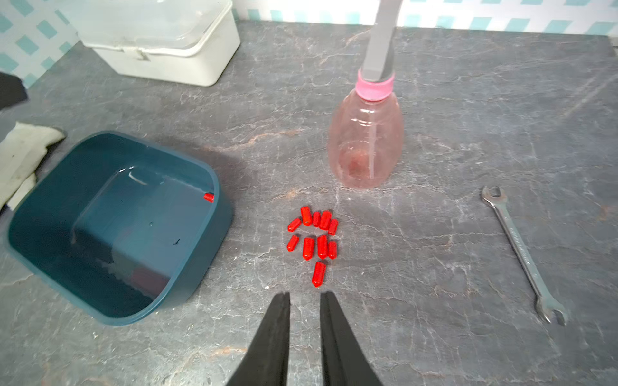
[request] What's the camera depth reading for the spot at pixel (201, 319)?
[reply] 24.2 centimetres
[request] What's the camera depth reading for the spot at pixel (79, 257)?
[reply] 28.2 centimetres
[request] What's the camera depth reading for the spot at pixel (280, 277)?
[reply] 25.1 centimetres
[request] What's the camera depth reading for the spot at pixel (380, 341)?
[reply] 21.4 centimetres
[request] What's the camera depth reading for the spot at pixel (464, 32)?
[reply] 40.3 centimetres
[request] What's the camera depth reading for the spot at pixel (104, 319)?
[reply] 18.9 centimetres
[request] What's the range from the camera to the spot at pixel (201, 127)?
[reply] 37.3 centimetres
